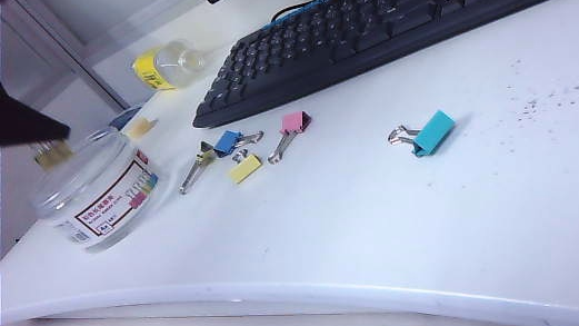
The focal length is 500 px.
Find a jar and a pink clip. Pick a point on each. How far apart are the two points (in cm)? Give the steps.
Jar: pixel (97, 191), depth ≈ 42.9 cm
Pink clip: pixel (295, 121), depth ≈ 41.0 cm
Offset in the image plane ≈ 17.9 cm
Depth offset = 42.9 − 41.0 = 1.9 cm
Straight-line distance = √(offset in the image plane² + depth offset²) = √(17.9² + 1.9²) = 18.0 cm
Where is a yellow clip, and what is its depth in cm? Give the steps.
Position in the image: (250, 164)
Opposite edges: (232, 178), (257, 157)
Apparent size = √((257 − 232)² + (178 − 157)²) = 33 px
Physical size ≈ 2.6 cm
Distance = focal length × physical size ÷ apparent size = 500 × 2.6 ÷ 33 = 39.4 cm
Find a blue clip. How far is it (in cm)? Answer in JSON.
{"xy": [426, 140], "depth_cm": 28.4}
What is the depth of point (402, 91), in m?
0.363
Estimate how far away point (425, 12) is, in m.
0.387
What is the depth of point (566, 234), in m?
0.202
